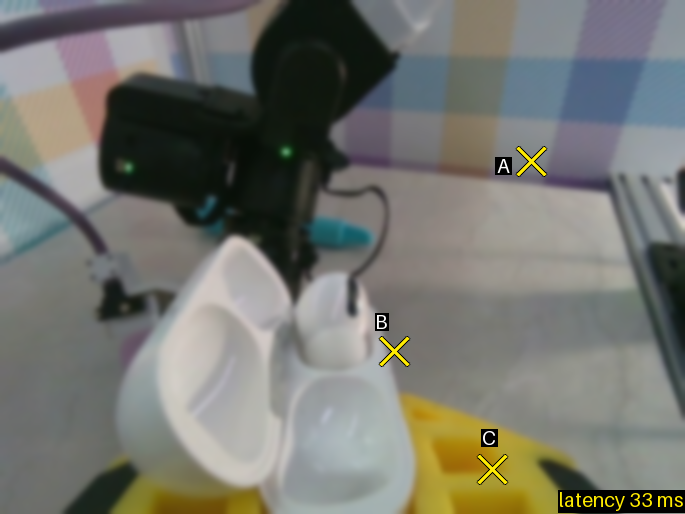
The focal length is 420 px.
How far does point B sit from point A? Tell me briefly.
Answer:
Around 479 millimetres, point to point.
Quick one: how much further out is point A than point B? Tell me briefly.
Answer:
Estimated 315 millimetres.
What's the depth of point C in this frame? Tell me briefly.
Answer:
Around 64 millimetres.
